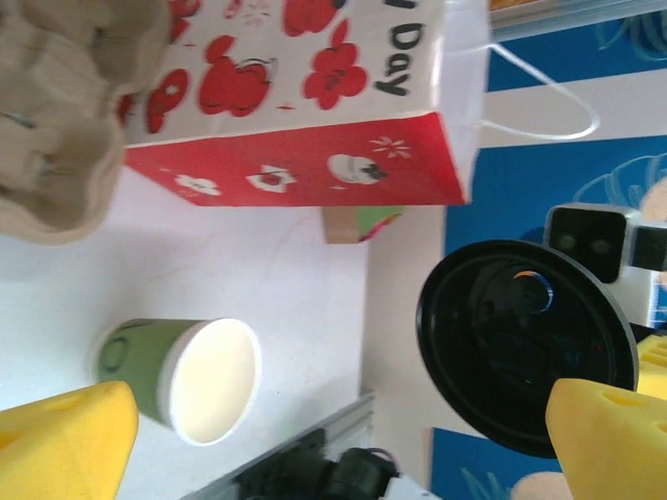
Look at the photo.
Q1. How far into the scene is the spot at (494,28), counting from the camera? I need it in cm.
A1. Roughly 78.4 cm.

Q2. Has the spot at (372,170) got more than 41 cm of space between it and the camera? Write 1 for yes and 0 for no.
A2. 0

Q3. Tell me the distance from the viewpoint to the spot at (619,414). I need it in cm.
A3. 7.2 cm or so.

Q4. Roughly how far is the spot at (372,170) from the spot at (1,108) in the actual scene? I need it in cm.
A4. About 23.5 cm.

